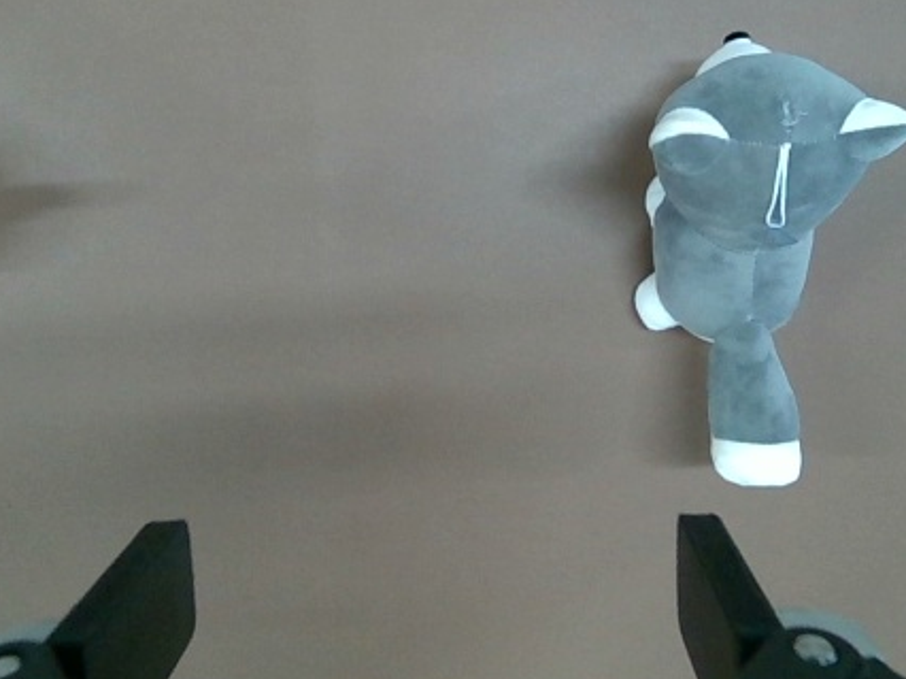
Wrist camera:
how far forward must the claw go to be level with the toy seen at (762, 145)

Close to 27.6 cm.

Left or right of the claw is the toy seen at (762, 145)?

My answer: right.

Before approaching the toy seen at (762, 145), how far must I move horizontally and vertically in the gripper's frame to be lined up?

You'd move 15.6 cm right and 7.2 cm up.

